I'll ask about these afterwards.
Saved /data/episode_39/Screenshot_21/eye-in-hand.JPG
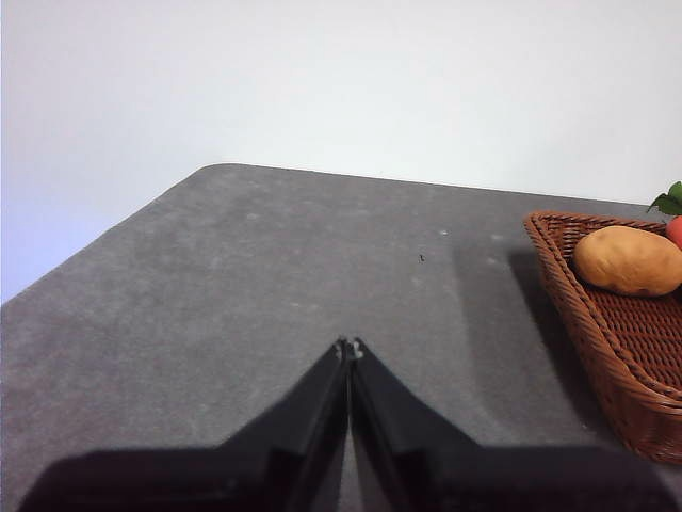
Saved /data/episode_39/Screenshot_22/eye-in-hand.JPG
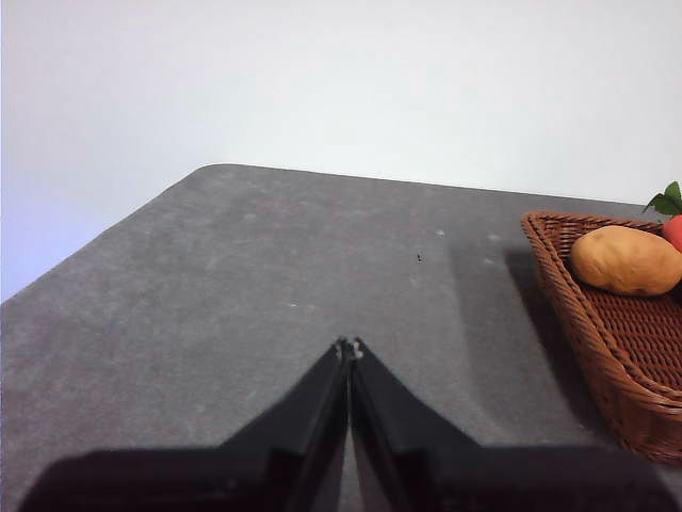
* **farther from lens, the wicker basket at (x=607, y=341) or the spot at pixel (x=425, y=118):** The spot at pixel (x=425, y=118)
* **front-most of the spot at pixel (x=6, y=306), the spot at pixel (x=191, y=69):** The spot at pixel (x=6, y=306)
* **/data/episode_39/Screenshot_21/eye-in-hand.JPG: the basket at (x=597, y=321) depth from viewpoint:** 316 mm
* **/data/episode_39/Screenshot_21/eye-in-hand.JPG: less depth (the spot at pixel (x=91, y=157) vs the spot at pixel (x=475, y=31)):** The spot at pixel (x=475, y=31)
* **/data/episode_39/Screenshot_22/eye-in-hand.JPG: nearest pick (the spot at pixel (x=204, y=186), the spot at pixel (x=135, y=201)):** The spot at pixel (x=204, y=186)
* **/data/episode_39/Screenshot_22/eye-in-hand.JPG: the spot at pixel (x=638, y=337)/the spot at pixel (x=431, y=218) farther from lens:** The spot at pixel (x=431, y=218)
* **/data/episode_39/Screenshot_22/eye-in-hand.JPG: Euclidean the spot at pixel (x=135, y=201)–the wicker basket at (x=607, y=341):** 735 mm
